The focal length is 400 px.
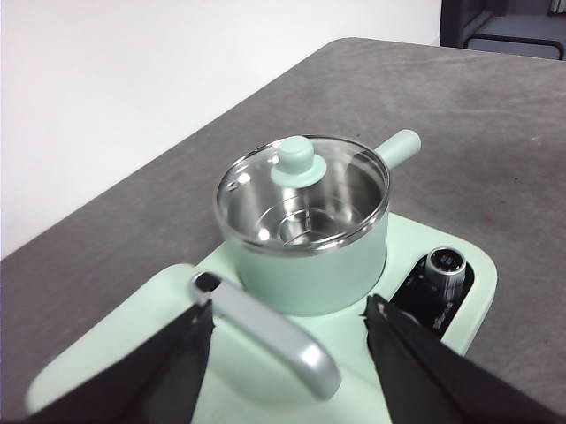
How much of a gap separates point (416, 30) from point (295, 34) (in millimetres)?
622

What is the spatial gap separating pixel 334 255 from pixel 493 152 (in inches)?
15.55

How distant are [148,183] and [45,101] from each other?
180 mm

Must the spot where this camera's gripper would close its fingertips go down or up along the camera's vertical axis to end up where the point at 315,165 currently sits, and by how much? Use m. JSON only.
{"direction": "up", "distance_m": 0.070}

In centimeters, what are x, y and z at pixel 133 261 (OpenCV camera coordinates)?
(-20.4, 6.4, 52.7)

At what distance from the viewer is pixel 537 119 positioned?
61.9 centimetres

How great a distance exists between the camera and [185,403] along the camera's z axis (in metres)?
0.100

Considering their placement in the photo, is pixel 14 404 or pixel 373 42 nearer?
pixel 14 404

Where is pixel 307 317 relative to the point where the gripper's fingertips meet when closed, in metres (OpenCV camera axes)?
(0.015, 0.065, 0.237)

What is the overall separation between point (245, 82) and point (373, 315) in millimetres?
779

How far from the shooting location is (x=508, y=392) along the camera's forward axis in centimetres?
7.2

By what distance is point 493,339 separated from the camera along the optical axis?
1.232ft

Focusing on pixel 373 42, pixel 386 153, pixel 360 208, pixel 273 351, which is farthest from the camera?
pixel 373 42

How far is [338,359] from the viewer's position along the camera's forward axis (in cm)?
29.6

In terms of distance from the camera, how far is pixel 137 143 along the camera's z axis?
0.681 m

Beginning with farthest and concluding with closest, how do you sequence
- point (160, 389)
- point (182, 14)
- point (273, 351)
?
1. point (182, 14)
2. point (273, 351)
3. point (160, 389)

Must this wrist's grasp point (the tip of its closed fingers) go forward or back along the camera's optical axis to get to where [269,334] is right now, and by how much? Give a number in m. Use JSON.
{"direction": "forward", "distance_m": 0.150}

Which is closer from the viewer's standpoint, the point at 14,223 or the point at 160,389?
the point at 160,389

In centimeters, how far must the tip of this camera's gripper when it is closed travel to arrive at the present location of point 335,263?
19.1

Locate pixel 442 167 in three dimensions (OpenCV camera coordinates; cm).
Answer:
(21.7, -6.4, 57.2)

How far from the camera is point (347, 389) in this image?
0.272 metres

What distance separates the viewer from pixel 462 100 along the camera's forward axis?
0.694 metres

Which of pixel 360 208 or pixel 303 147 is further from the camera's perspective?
pixel 360 208

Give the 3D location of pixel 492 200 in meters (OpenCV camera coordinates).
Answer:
(0.255, -0.015, 0.510)

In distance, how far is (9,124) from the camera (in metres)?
0.533

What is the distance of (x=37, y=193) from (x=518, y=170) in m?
0.676

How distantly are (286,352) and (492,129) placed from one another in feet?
1.714
